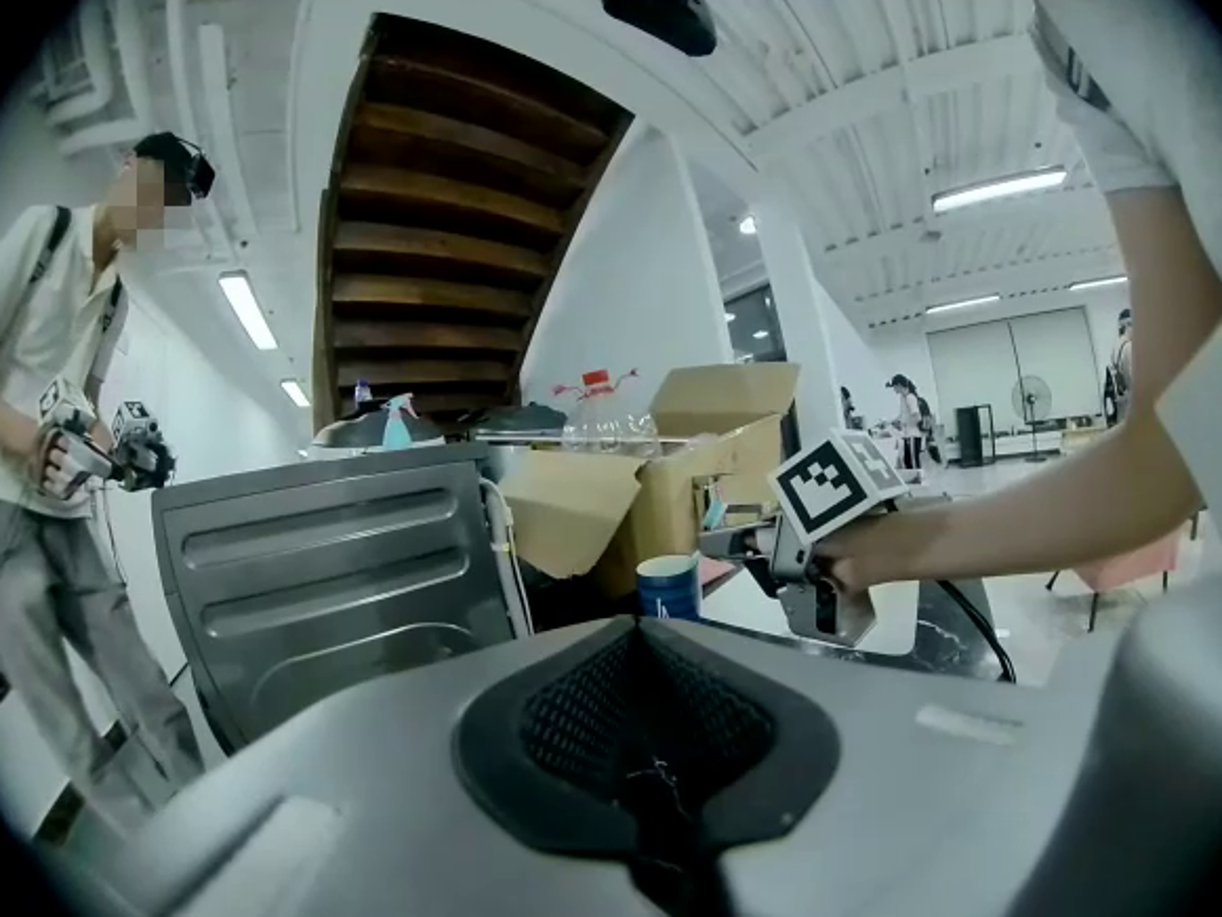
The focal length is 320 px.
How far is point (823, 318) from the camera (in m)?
1.594
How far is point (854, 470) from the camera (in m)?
0.195
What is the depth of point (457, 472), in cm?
45.4
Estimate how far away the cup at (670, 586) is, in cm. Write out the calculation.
Real size: about 7.0 cm
Edge pixels: (638, 586), (699, 586)
Size in pixels = 699 - 638 = 61 px
Depth = focal length * real size / size in pixels = 320 * 7.0 / 61 = 36.7 cm
